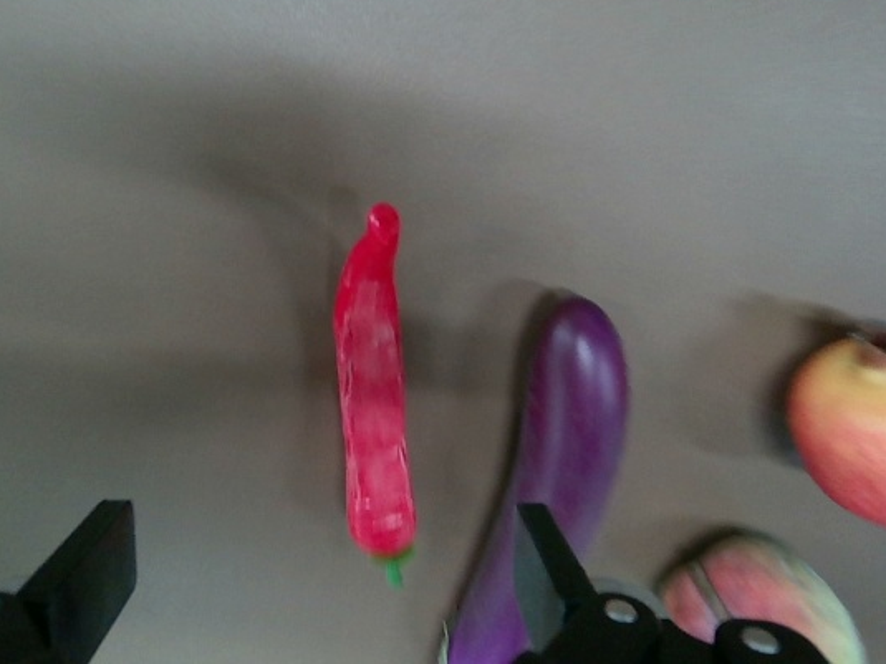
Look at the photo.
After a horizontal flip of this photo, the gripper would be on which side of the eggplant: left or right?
right

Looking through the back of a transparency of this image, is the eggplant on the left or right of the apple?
right

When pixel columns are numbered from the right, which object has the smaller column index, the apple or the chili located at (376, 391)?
the apple

